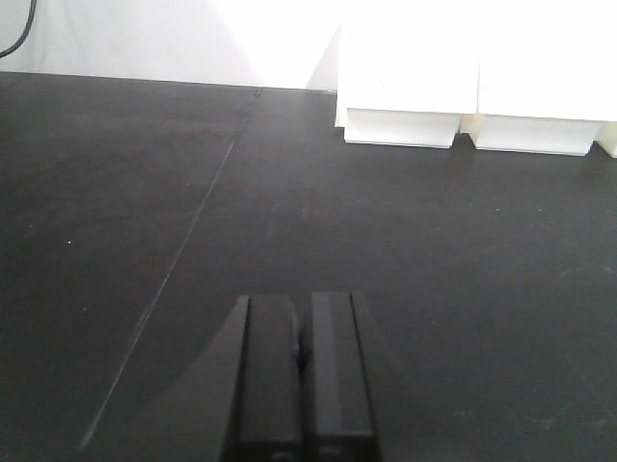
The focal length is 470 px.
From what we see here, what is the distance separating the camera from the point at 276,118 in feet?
2.118

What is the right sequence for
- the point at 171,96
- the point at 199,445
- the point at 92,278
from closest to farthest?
the point at 199,445 → the point at 92,278 → the point at 171,96

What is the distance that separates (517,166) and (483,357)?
0.301m

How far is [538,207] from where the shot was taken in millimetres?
467

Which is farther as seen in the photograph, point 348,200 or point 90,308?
point 348,200

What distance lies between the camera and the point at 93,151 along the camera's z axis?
54.5 centimetres

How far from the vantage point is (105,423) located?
0.259 m

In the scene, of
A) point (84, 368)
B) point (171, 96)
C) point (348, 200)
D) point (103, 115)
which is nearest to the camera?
point (84, 368)

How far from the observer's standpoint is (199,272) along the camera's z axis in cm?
36.7

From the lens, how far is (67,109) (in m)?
0.652

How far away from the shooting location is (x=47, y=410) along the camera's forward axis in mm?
265

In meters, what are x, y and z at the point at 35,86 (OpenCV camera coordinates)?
(-0.398, -0.185, 0.725)

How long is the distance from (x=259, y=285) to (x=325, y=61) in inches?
19.21

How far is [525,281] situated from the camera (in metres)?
0.372

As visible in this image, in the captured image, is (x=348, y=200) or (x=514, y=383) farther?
(x=348, y=200)

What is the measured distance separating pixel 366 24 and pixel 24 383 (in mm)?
511

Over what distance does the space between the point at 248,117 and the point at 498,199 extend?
13.27 inches

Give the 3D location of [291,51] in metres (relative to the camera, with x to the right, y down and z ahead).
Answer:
(-0.012, -0.245, 0.744)

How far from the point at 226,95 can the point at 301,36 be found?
0.483ft

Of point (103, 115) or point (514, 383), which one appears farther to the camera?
point (103, 115)

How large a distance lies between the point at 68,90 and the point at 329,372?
2.448 feet

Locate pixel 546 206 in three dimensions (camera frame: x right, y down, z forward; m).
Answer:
(0.240, -0.002, 0.468)

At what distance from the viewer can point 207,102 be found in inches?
27.23
